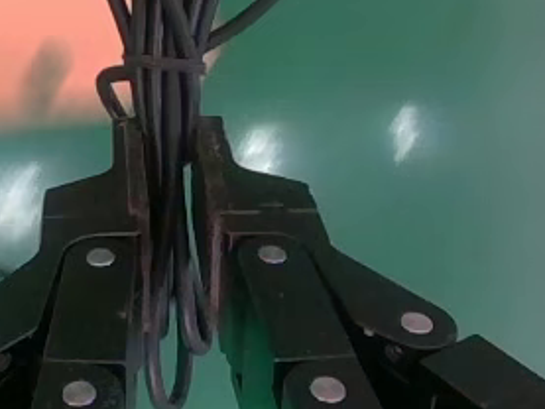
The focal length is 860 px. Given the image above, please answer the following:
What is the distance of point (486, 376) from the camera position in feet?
0.326

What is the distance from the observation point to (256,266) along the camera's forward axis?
0.113m

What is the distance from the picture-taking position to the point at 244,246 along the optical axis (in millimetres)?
118

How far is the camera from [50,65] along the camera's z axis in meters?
0.516

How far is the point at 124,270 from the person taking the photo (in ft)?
0.365

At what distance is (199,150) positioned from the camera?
142 millimetres

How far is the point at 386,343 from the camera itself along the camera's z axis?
0.105 metres

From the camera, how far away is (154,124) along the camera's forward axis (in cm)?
14.1
